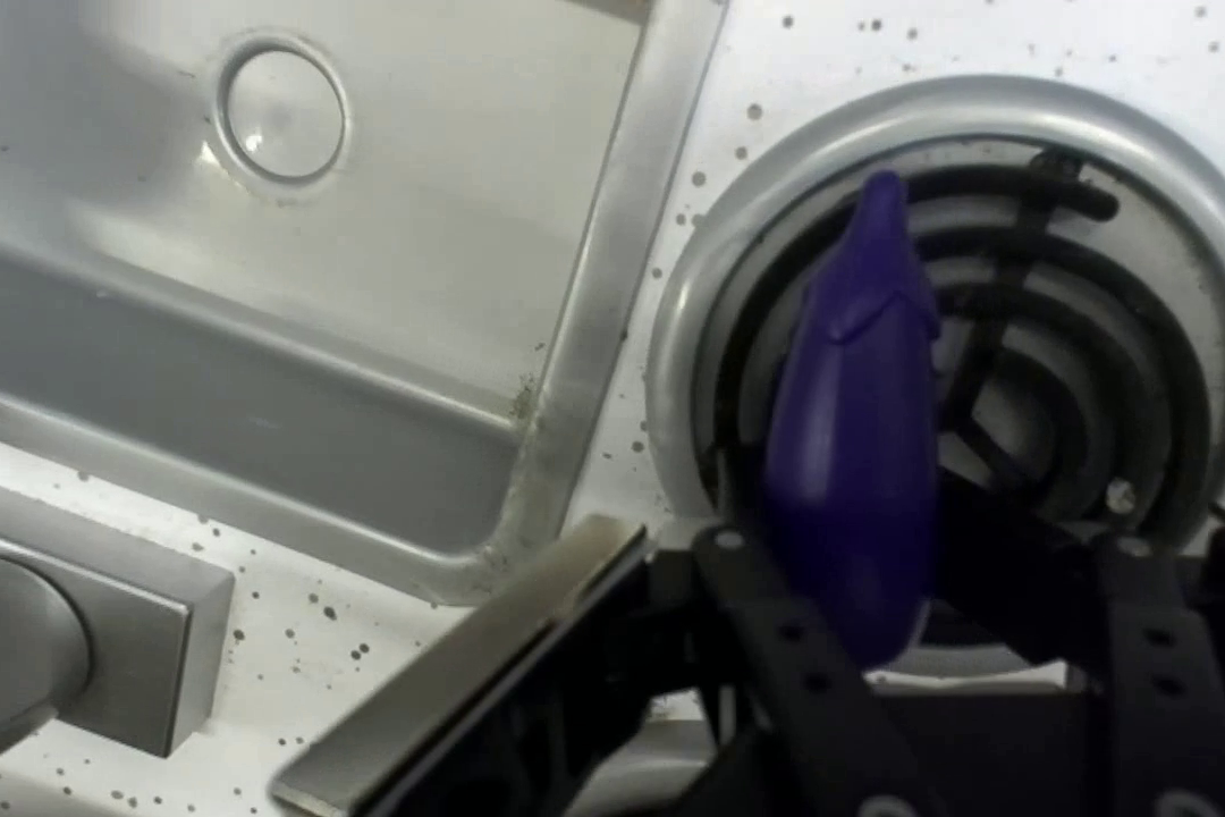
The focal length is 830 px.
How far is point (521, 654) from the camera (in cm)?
9.9
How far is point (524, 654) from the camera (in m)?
0.099
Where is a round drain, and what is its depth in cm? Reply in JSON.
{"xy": [284, 112], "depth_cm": 24.5}
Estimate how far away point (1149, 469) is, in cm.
16.6
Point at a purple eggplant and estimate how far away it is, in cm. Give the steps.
Position in the image: (853, 386)
Endpoints: (771, 418), (935, 420)
Span in the image = sqrt((935 - 771)^2 + (420 - 418)^2) = 164 px
True span: about 2.7 cm
Distance = focal length * true span / span in the image = 830 * 2.7 / 164 = 13.7 cm
